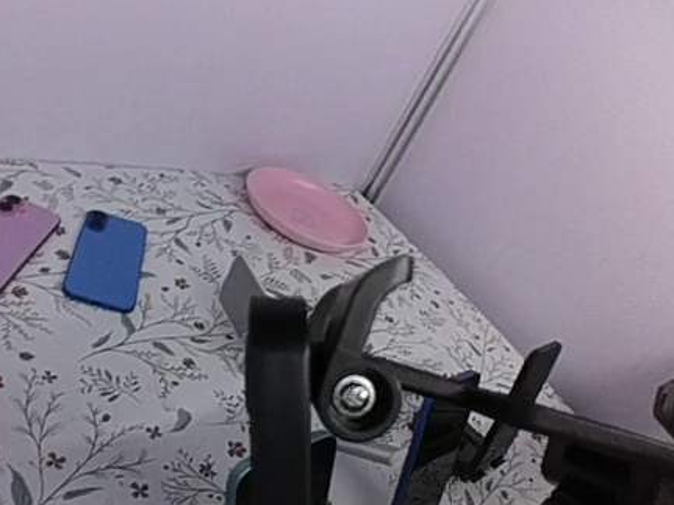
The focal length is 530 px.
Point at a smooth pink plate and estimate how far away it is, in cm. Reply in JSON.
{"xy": [305, 208], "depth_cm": 81.1}
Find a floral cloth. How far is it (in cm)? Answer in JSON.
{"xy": [21, 460], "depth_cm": 31.7}
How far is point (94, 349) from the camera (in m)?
0.43
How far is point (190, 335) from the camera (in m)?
0.49
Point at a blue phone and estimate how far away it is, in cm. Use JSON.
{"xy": [107, 260], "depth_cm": 51.5}
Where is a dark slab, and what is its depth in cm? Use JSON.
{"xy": [419, 466], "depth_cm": 34.7}
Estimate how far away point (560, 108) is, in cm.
74.4
